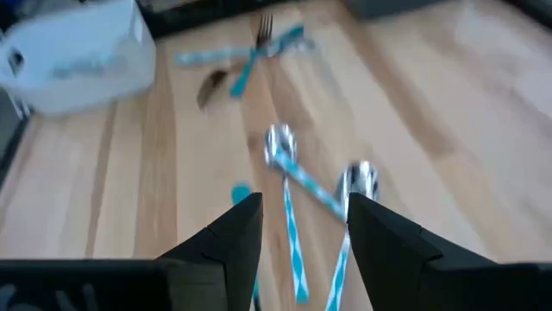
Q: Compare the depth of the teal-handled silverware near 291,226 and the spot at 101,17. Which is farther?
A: the spot at 101,17
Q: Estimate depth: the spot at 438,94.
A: around 32.3 centimetres
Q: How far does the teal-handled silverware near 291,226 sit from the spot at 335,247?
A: around 4.3 centimetres
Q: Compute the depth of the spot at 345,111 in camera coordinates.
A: around 33.2 centimetres
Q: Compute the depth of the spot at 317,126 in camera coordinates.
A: around 32.6 centimetres
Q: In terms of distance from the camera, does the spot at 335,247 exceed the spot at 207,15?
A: nope
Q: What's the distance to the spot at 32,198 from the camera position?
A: around 33.5 centimetres
